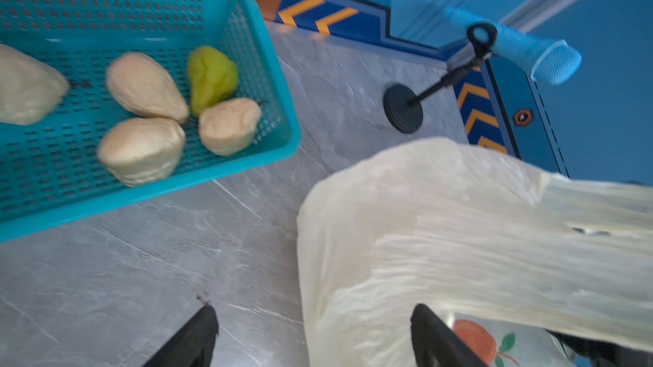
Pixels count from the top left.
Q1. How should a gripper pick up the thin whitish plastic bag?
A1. Pinch a fold of the plastic gently and lift slowly so it doesn't tear.

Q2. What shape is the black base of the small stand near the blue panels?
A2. Round, like a disc

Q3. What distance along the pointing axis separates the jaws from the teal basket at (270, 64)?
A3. 281 mm

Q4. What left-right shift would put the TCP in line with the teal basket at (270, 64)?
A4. left 60 mm

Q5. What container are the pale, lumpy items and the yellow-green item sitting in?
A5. A teal plastic basket

